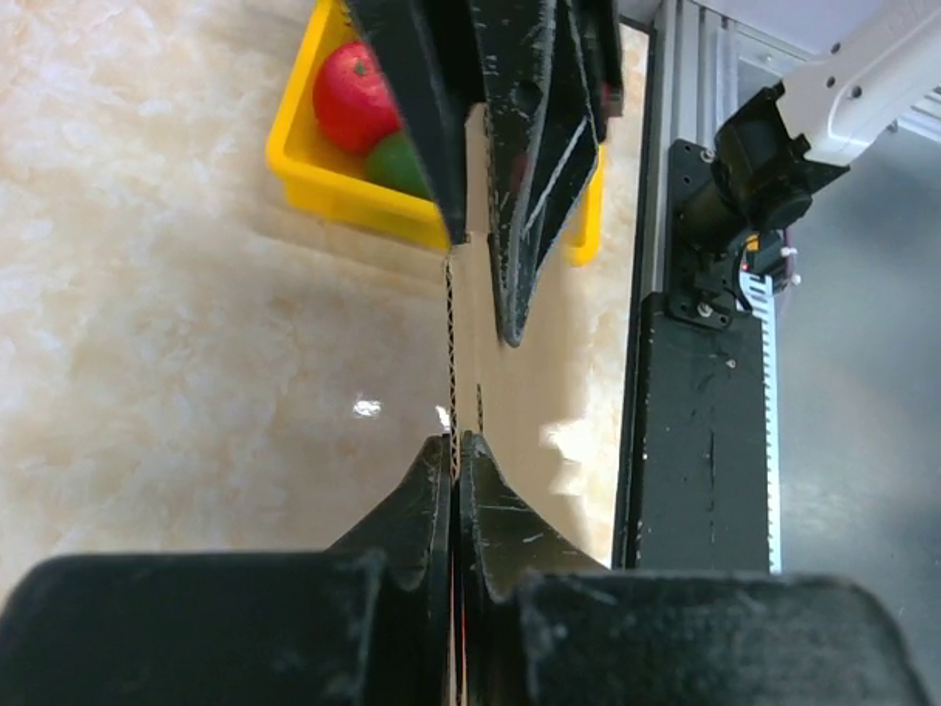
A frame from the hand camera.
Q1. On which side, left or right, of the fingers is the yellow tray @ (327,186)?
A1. Left.

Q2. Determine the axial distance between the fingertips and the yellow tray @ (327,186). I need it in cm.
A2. About 27.8 cm.

